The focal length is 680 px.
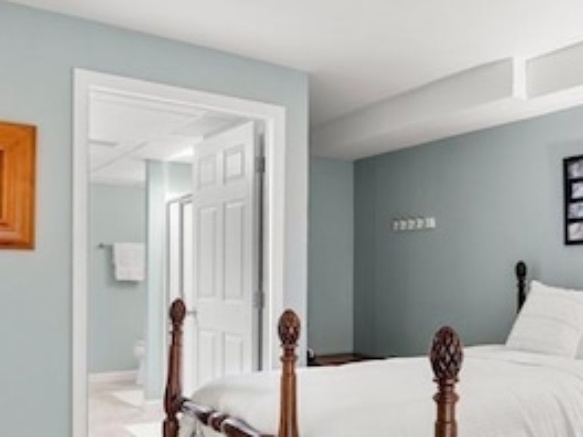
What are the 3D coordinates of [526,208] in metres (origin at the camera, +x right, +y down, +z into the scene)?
(1.54, -0.07, 4.31)

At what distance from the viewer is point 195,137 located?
5706 millimetres

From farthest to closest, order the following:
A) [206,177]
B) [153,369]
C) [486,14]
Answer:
1. [153,369]
2. [206,177]
3. [486,14]

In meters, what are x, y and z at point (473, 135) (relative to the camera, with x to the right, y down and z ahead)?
(1.31, -0.59, 4.80)

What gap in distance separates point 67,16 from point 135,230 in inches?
191

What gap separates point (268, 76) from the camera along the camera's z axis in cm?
420

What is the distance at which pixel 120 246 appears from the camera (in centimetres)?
796

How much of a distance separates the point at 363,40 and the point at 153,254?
13.4ft

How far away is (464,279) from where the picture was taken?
4790 mm

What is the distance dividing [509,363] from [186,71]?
7.55 ft

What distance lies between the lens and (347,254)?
6.12 meters

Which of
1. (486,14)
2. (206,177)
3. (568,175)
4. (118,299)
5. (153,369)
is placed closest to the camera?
(486,14)

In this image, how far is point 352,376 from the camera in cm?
291

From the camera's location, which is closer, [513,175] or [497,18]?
[497,18]

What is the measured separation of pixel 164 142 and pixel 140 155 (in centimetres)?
74

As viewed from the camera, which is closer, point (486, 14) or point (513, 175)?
point (486, 14)

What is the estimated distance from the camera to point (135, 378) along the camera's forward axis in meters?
7.97

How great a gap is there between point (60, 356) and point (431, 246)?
273cm

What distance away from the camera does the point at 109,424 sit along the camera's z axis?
5.85 m

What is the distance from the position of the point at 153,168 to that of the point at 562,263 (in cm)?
427

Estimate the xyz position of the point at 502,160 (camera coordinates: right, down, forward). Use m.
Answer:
(1.44, -0.40, 4.54)

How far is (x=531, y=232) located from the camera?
427 centimetres

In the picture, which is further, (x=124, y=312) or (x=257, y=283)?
(x=124, y=312)
